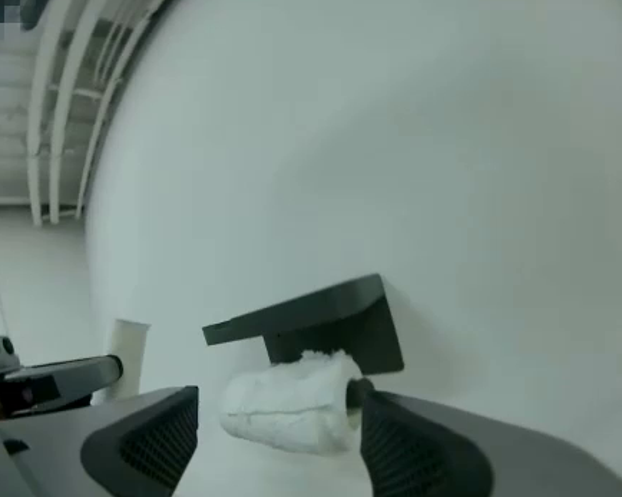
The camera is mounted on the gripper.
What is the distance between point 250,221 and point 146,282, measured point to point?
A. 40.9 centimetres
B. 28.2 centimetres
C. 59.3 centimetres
A. 40.9 centimetres

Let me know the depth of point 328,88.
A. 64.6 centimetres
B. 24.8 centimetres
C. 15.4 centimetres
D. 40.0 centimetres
B. 24.8 centimetres

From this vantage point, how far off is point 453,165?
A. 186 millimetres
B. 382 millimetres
A. 186 millimetres

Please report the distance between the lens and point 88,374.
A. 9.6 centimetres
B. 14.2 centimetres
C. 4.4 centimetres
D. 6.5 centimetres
A. 9.6 centimetres

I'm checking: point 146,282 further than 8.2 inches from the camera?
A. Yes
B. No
A. Yes

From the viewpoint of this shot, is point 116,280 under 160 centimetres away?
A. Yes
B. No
A. Yes

